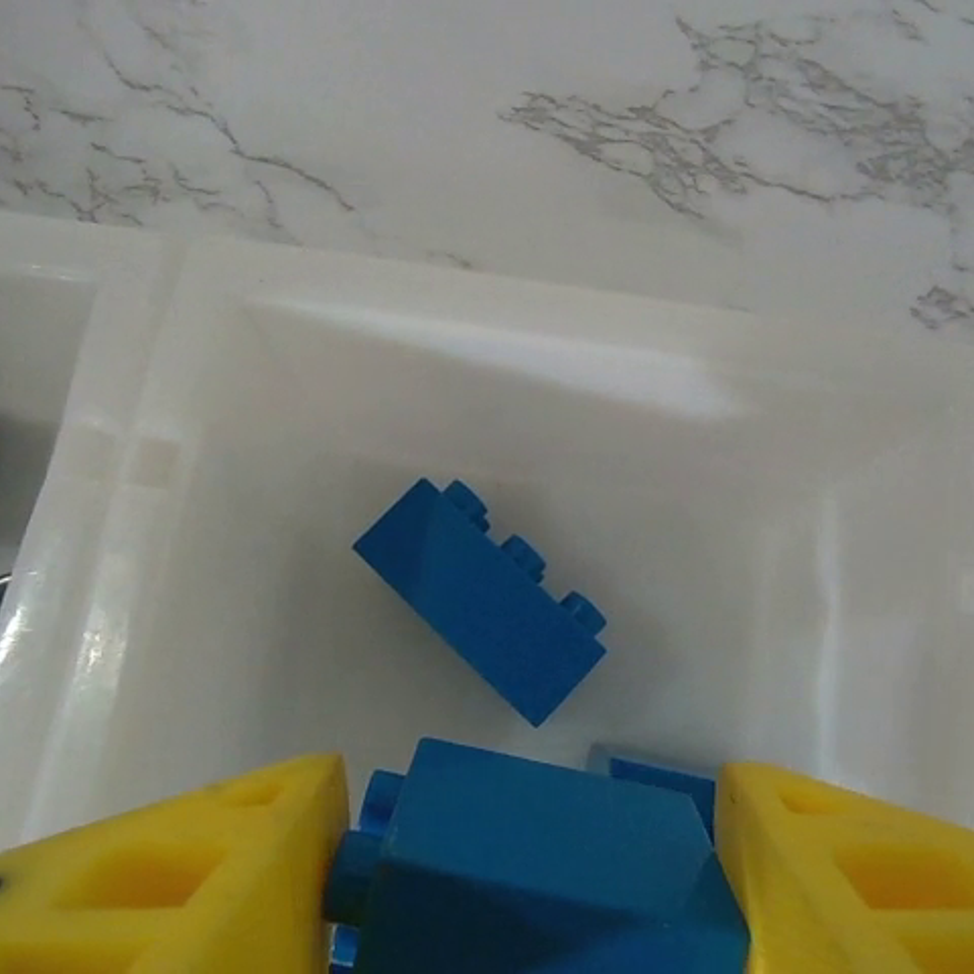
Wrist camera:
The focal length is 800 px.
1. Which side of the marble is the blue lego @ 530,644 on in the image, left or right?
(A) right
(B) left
(B) left
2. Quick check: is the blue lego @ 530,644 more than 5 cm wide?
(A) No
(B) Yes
(A) No
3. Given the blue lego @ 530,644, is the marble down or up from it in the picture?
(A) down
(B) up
(B) up
